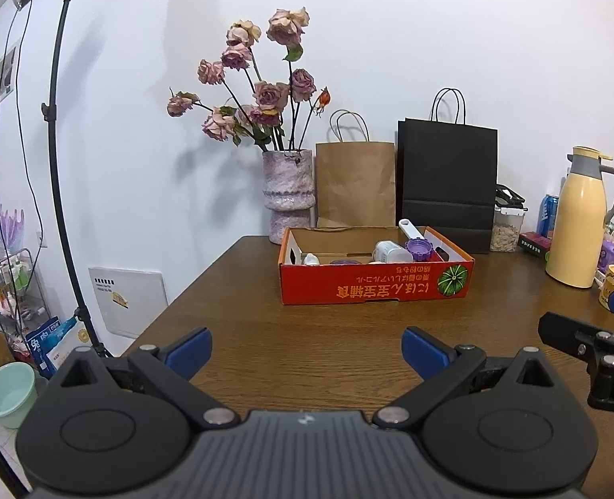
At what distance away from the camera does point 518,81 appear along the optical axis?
61.6 centimetres

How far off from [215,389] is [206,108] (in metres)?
0.78

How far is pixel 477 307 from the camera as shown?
44.0 cm

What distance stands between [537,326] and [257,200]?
76.3 cm

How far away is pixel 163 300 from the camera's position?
1.01m

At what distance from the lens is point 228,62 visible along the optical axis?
505 millimetres

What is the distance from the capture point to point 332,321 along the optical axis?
1.401 feet

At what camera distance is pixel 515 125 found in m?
0.67

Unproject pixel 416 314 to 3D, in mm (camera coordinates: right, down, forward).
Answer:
(169, 101, 433)

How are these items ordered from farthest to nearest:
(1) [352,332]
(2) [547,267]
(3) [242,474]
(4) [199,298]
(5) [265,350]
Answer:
(2) [547,267]
(4) [199,298]
(1) [352,332]
(5) [265,350]
(3) [242,474]

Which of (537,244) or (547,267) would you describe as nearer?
(547,267)

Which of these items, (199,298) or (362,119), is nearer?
(199,298)

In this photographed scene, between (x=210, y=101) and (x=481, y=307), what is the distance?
2.813ft

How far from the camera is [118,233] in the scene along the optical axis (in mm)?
965

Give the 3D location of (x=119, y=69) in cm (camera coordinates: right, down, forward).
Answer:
(-66.4, -64.3, 75.7)

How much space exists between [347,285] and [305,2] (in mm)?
791

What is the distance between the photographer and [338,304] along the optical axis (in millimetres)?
470

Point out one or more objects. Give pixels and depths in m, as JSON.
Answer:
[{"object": "brown wooden table", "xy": [309, 341], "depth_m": 0.381}, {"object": "white bottle", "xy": [391, 251], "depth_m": 0.515}, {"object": "red cardboard box", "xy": [373, 283], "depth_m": 0.459}, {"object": "brown paper bag", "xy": [355, 185], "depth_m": 0.737}, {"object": "black paper bag", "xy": [447, 181], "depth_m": 0.656}, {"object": "purple ridged lid", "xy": [419, 247], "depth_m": 0.527}]
